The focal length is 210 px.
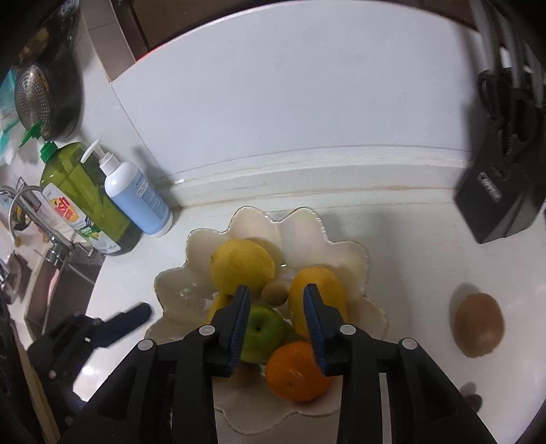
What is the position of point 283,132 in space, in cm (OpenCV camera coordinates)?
(0.9, -12.4, 23.3)

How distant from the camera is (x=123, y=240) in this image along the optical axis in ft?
0.965

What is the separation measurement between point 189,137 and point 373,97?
234mm

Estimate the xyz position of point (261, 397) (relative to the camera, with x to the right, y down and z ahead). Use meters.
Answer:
(-0.012, 0.132, 0.133)

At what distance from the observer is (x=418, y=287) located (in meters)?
0.179

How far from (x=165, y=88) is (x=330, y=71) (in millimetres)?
190

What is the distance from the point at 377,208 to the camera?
0.248m

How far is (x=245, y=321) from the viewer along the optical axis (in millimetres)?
95

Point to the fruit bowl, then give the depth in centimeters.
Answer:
(170, 290), 18.5 centimeters

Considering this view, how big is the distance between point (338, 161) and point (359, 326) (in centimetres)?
19.6

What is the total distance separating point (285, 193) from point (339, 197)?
7.6cm

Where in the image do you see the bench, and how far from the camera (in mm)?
(409, 239), 213 mm

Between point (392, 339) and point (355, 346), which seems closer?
point (355, 346)

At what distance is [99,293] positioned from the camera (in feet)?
0.907

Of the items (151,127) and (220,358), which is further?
(151,127)

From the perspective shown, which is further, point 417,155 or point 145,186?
point 145,186

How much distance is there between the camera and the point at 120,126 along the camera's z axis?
0.217 metres

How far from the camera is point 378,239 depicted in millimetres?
223

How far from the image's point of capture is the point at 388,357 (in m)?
0.062
